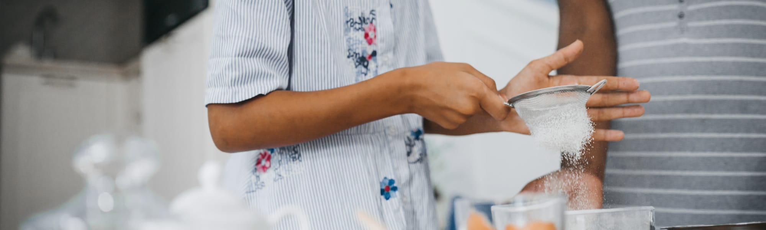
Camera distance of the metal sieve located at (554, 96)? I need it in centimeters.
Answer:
about 55.2 cm
